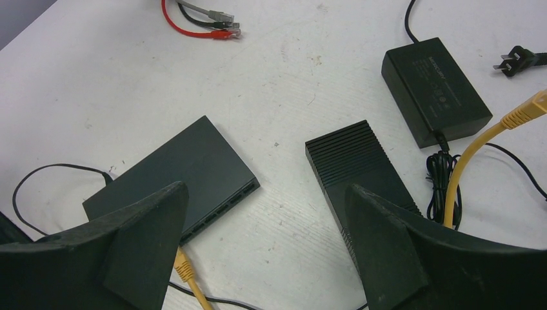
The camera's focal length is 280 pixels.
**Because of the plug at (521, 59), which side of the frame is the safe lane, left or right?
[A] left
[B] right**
[A] left

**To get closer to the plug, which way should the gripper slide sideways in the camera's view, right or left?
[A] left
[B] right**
[B] right

